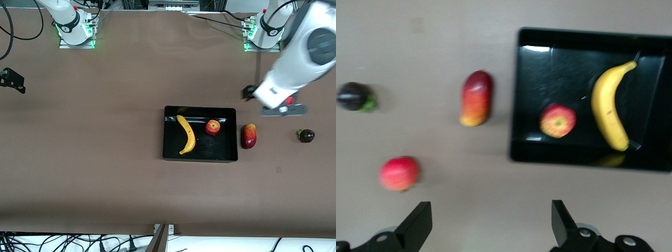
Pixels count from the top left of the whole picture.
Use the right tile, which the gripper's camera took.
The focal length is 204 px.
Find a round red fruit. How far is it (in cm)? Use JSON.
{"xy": [399, 173], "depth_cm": 45.9}
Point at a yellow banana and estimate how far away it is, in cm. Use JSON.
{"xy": [609, 104], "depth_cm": 41.7}
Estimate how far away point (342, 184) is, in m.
0.545
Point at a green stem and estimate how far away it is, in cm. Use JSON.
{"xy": [370, 103], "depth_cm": 45.7}
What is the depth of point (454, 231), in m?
0.571
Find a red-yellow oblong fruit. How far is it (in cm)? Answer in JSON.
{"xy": [476, 98], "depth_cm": 40.9}
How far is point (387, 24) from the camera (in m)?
0.429
